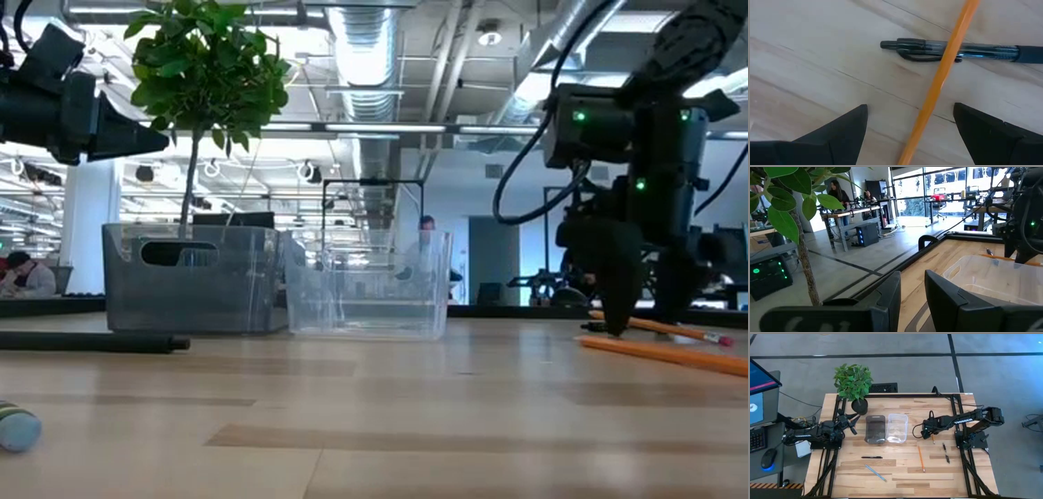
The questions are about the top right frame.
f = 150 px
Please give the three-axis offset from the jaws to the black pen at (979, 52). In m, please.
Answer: Right 0.044 meters; up 0.041 meters; forward 0.003 meters
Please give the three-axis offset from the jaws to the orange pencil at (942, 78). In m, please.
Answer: Right 0.019 meters; up 0.025 meters; back 0.005 meters
